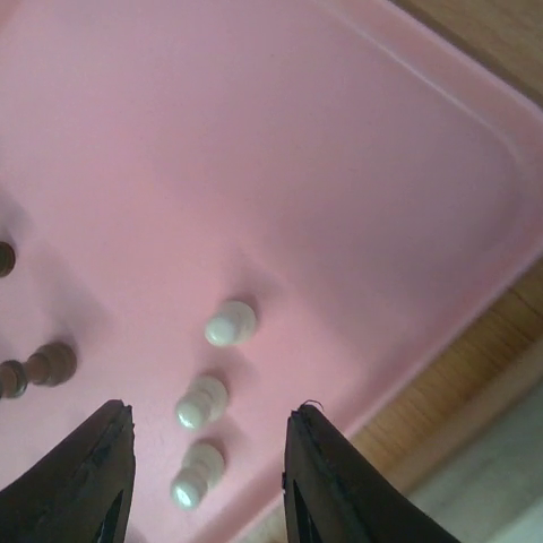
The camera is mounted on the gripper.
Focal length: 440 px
Q: What's the distance from the claw tips to the pink tray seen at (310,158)?
A: About 10.5 cm straight-line.
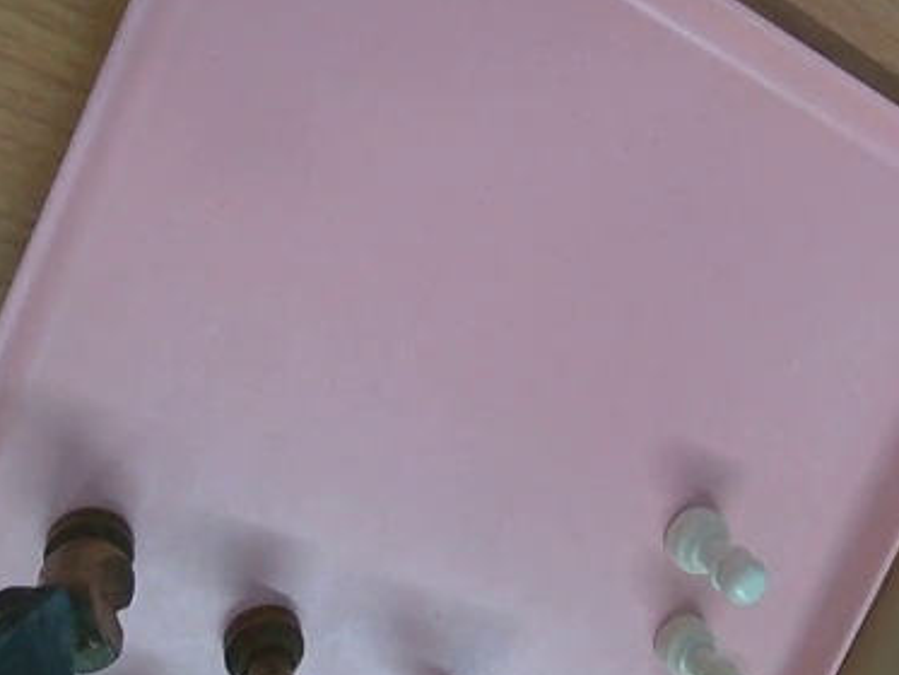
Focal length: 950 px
Q: What's the distance from the claw tips to the pink tray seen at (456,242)?
A: About 11.8 cm straight-line.
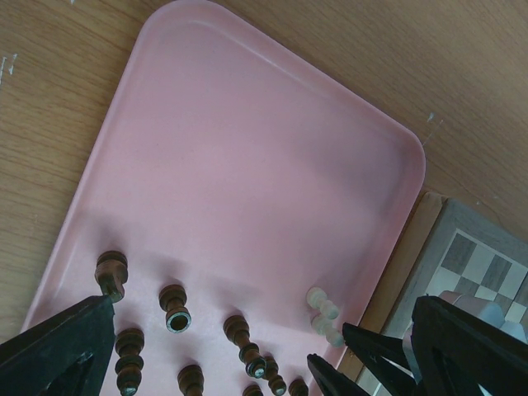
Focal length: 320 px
Q: What's the distance from the claw tips to the pink tray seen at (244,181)?
A: About 12.4 cm straight-line.
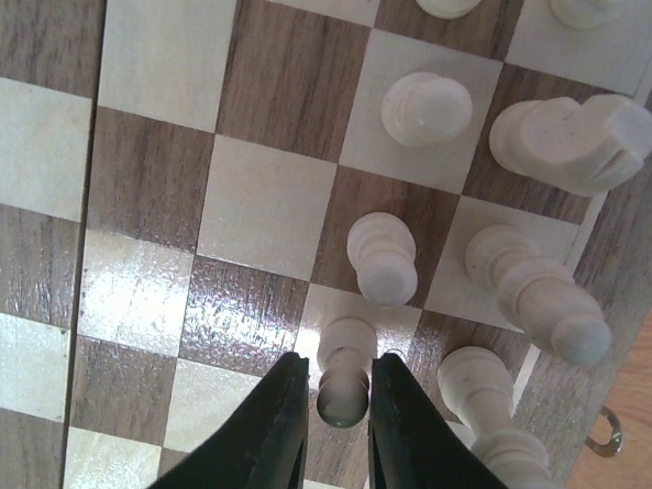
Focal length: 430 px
Q: What's the distance from the claw tips to the chequered wooden board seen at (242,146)?
A: About 5.8 cm straight-line.
